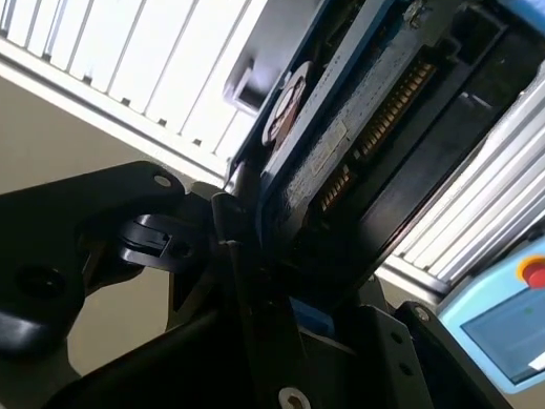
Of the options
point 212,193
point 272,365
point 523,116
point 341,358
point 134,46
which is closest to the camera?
point 272,365

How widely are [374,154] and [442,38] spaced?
0.027 m

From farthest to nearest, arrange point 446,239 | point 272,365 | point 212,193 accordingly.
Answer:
point 446,239
point 212,193
point 272,365

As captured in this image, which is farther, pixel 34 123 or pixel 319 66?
pixel 34 123

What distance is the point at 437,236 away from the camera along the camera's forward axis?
0.493m

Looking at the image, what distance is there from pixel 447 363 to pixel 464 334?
1.573 ft

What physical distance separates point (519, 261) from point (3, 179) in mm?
1453

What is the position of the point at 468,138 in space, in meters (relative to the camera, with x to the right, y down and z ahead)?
(0.040, -0.014, 0.086)

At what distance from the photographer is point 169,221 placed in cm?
10.0

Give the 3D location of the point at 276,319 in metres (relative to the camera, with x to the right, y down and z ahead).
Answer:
(0.001, 0.022, 0.079)

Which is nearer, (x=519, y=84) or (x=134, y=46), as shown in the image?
(x=519, y=84)

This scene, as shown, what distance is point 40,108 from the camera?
122.0 cm

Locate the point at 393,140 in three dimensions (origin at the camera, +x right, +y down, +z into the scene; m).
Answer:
(0.027, -0.014, 0.094)

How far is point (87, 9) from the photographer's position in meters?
0.378

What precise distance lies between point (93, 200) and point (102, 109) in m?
0.377

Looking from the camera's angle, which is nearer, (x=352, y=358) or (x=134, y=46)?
(x=352, y=358)

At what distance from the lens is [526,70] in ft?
0.266

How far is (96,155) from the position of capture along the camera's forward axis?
1.290 m

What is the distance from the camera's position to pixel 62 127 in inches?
49.19

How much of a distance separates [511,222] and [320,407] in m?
0.501

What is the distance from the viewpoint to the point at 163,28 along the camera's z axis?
0.386 m

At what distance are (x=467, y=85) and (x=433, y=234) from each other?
43.9cm

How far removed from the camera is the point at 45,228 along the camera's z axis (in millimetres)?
73
